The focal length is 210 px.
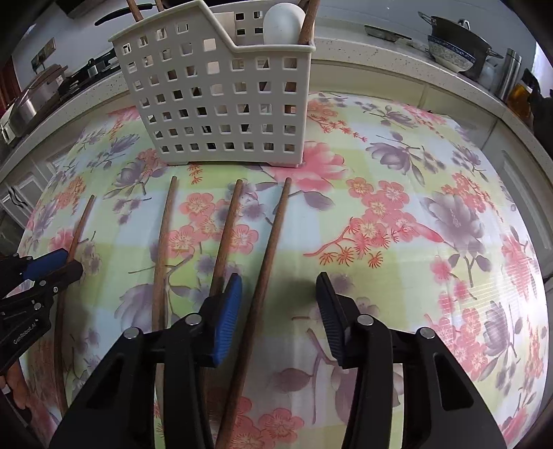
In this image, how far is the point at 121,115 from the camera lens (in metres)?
0.292

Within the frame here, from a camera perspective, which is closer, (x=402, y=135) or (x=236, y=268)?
(x=236, y=268)

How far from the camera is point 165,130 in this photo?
0.155 meters

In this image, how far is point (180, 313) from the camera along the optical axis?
0.119m

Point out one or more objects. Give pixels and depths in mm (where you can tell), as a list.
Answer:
- white perforated basket (221,93): 127 mm
- white spoon (283,20)

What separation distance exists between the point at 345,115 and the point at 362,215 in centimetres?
16.4

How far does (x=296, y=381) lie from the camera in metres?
0.098

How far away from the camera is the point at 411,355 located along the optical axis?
2.33 inches

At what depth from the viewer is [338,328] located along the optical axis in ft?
0.248

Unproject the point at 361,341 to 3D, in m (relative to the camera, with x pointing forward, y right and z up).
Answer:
(0.067, 0.031, -0.042)

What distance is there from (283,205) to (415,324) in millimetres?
130

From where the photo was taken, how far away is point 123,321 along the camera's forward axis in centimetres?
11.3

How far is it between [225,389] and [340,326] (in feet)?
0.263

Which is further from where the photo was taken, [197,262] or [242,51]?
[197,262]

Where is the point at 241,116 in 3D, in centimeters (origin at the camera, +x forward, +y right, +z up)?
(14.2, -2.7, 8.3)

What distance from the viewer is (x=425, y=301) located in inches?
4.63

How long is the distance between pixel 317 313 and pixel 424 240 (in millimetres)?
106

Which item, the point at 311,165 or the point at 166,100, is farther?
the point at 311,165
